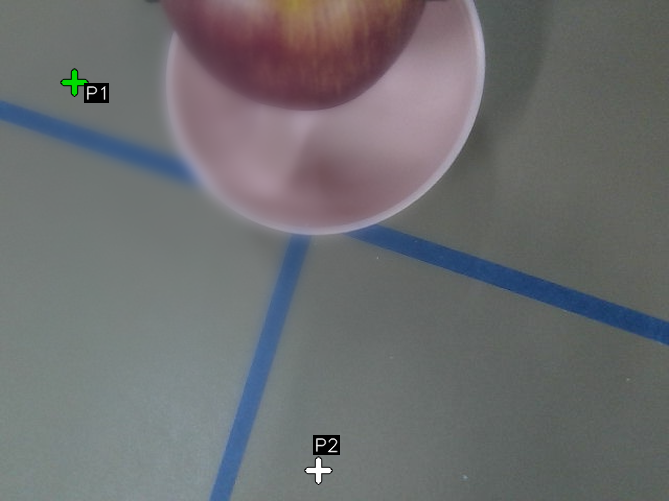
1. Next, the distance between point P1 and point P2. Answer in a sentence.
Point P2 lies at a distance from point P1 of about 0.242 meters.
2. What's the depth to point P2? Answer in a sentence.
Point P2 lies at roughly 0.244 meters from the camera.
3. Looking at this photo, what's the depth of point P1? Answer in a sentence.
Along the camera's viewing axis, point P1 is 0.263 meters out.
